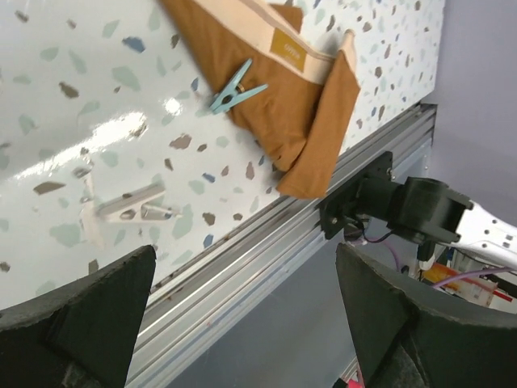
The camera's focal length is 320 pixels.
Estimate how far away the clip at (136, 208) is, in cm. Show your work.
Real size ≈ 2.6 cm
Endpoints: (132, 192), (141, 222)
Apparent size = sqrt((141 - 132)^2 + (222 - 192)^2) = 31 px
Depth = focal length * real size / apparent size = 320 * 2.6 / 31 = 26.8 cm
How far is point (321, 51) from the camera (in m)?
0.37
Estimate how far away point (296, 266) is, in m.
0.46
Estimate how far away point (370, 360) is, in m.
0.10
